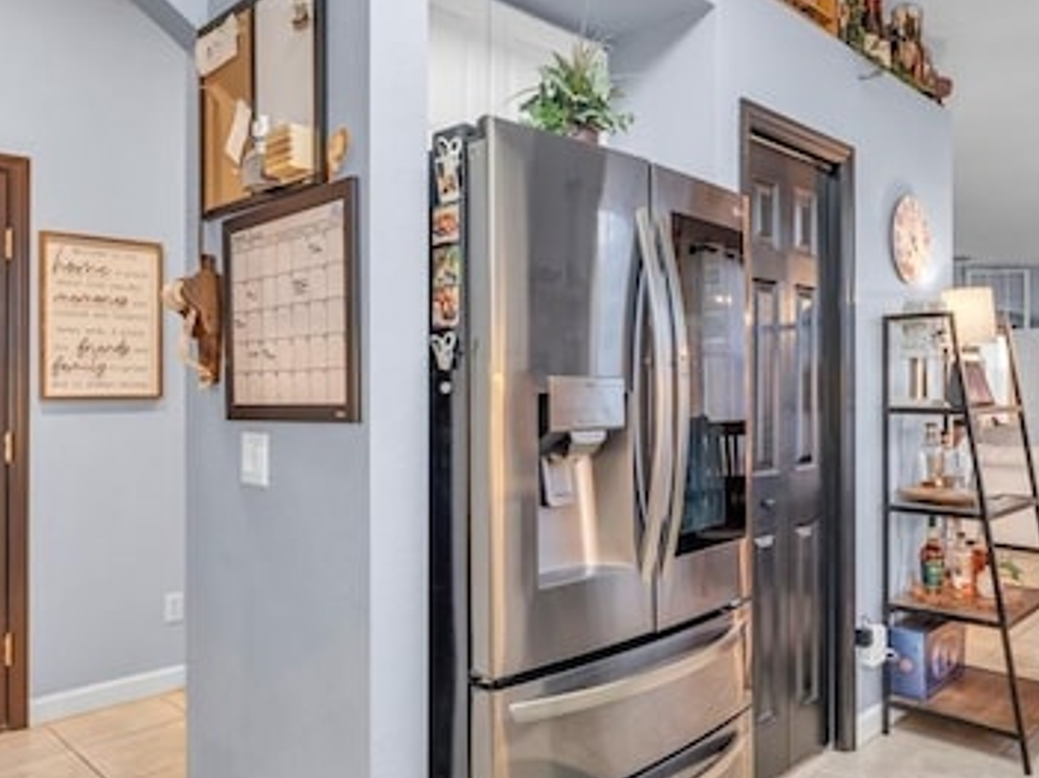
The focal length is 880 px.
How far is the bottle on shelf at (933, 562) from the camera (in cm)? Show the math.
Opposite edges: (931, 522), (935, 594)
Actual span ≈ 27.4 cm
Span in the image = √((935 - 931)² + (594 - 522)²) = 72 px
Distance from the camera = focal length × actual span / span in the image = 880 × 27.4 / 72 = 334.9 cm
